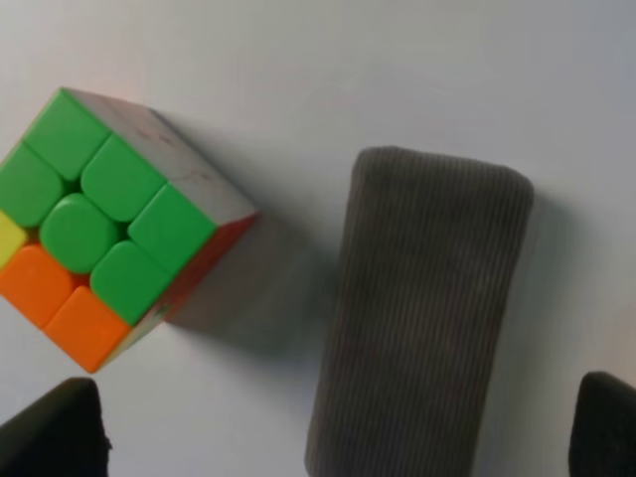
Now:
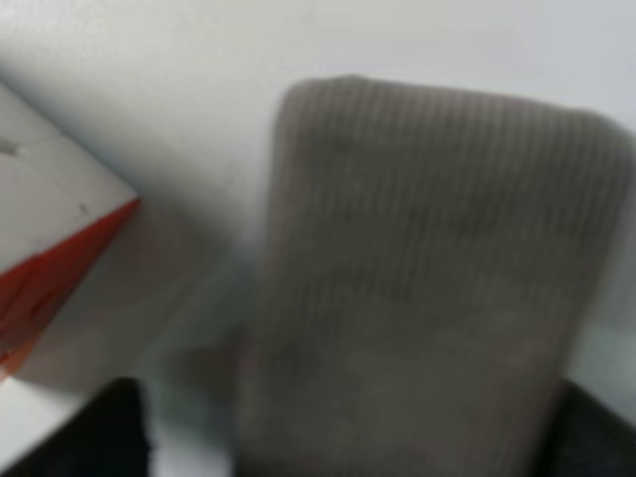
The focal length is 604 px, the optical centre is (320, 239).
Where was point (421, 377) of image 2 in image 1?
[407, 304]
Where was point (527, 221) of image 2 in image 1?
[465, 212]
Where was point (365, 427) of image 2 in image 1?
[373, 337]
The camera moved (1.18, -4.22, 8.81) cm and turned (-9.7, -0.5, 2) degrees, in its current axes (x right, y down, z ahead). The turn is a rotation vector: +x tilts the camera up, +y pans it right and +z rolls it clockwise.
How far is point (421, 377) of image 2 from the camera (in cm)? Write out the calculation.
Match in image 1: (407, 304)
Lens distortion: small
Corrected for the turn = (407, 304) rotated by (9.7, 0.5, -2) degrees = (413, 198)
Parallax in y = 198 − 377 = -179 px
Pixels from centre = 198 − 239 = -41 px
Depth = (focal length × move down − pixels from centre × move ahead) / parallax = (604 × (-4.22) − (-41) × 8.81) / (-179) = (-2548.88 − (-361.21)) / (-179) = -2187.67 / (-179) = 12.2 cm
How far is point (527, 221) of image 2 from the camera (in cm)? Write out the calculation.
Match in image 1: (465, 212)
Lens distortion: small
Corrected for the turn = (465, 212) rotated by (9.7, 0.5, -2) degrees = (471, 102)
Parallax in y = 102 − 221 = -119 px
Pixels from centre = 102 − 239 = -137 px
Depth = (focal length × move down − pixels from centre × move ahead) / parallax = (604 × (-4.22) − (-137) × 8.81) / (-119) = (-2548.88 − (-1206.97)) / (-119) = -1341.91 / (-119) = 11.3 cm
